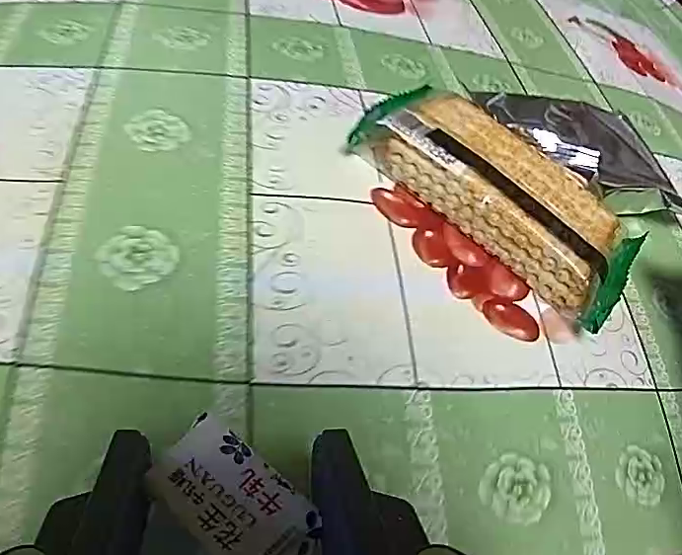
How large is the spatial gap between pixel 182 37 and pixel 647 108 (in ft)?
0.88

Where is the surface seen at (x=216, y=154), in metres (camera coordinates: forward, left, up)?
(0.202, 0.042, 0.042)

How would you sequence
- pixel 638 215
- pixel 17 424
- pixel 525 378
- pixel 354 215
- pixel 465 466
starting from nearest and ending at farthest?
pixel 17 424
pixel 465 466
pixel 525 378
pixel 354 215
pixel 638 215

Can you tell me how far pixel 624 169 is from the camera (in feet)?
0.75

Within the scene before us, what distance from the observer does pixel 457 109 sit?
0.22 meters

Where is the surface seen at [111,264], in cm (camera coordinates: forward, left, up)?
(16.3, 6.5, 0.4)

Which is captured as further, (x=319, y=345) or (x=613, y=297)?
(x=613, y=297)

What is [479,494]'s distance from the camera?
149 millimetres

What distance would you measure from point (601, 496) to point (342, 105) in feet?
0.56

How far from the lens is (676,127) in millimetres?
323

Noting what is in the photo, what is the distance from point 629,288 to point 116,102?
0.674ft

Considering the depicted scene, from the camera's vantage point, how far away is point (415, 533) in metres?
0.09

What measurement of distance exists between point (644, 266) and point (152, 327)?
0.630 feet

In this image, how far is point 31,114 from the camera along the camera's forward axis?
0.19 meters

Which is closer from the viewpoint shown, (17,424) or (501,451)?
(17,424)

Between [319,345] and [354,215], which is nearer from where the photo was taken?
[319,345]

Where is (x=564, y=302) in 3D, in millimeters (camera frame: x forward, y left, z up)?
(193, -75, -8)

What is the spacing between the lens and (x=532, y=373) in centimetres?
17.8

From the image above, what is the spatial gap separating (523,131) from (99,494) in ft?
0.65

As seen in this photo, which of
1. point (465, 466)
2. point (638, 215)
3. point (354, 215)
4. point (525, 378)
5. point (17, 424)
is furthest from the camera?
point (638, 215)

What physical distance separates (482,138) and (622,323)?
83 mm

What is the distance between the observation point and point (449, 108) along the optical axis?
22.0 cm

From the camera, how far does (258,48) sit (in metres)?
0.25
